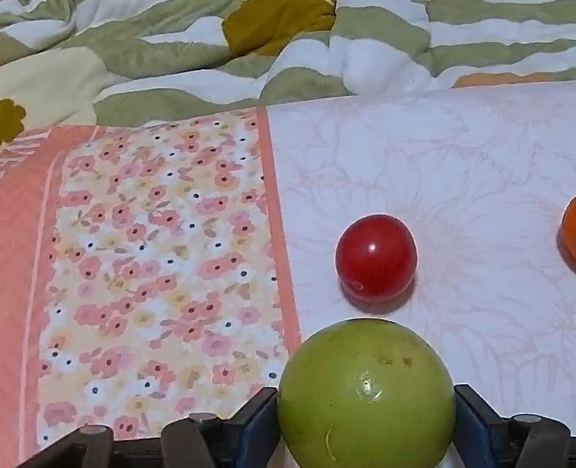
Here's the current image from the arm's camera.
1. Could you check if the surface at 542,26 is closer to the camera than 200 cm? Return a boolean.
true
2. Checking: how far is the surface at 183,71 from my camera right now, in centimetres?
60.1 cm
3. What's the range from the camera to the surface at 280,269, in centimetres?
20.2 cm
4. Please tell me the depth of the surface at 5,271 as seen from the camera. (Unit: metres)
0.208 m
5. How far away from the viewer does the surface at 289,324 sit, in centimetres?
18.8 cm
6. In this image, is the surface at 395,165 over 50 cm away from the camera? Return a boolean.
false
